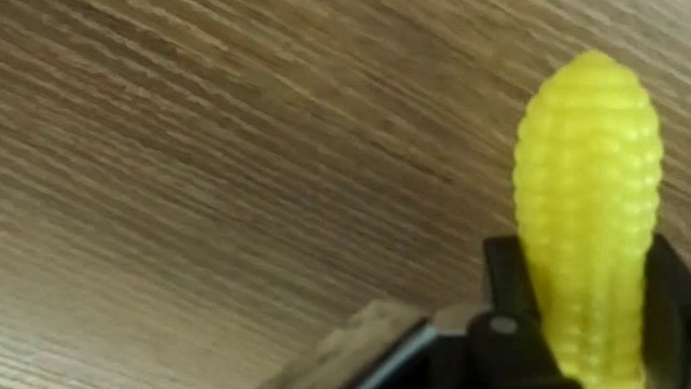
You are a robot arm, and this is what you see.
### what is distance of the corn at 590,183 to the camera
around 147 millimeters

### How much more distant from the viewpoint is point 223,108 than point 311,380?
around 122 millimeters

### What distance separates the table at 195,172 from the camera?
around 241 millimeters

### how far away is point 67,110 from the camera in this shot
around 237 millimeters

